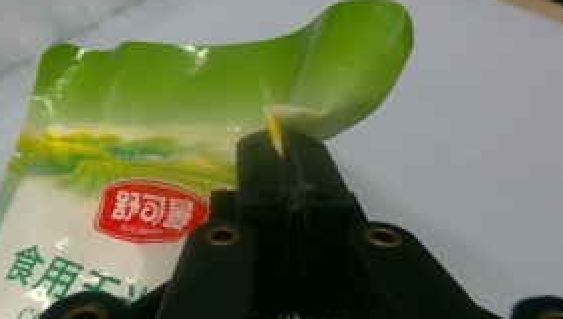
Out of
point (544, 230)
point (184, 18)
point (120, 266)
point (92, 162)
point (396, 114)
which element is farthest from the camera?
point (184, 18)

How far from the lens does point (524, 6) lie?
0.347 meters

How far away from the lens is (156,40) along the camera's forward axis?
0.913ft

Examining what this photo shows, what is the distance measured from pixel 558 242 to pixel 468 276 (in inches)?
2.00

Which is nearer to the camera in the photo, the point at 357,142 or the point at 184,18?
the point at 357,142

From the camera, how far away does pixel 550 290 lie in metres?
0.202

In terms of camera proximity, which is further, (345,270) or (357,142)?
(357,142)

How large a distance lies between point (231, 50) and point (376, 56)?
0.058m

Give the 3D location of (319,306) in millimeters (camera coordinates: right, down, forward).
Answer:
(7, 28, 84)

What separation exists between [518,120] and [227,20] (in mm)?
192

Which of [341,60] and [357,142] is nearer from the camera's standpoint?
[341,60]

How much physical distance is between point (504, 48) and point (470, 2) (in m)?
0.054

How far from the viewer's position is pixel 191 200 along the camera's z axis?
0.449ft

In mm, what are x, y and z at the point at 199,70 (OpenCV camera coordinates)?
(-32, -34, 163)

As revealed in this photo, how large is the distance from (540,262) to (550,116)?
0.101 metres

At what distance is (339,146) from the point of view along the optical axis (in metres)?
0.239

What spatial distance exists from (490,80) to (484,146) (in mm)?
58

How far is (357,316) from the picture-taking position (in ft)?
0.247

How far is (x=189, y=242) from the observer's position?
0.071 meters

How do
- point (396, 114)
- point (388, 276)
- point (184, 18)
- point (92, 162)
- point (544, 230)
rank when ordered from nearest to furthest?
point (388, 276), point (92, 162), point (544, 230), point (396, 114), point (184, 18)

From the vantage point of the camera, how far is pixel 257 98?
15.6cm

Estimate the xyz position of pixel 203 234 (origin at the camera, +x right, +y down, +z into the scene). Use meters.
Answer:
(-0.013, 0.013, 0.074)

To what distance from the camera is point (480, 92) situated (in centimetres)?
27.7
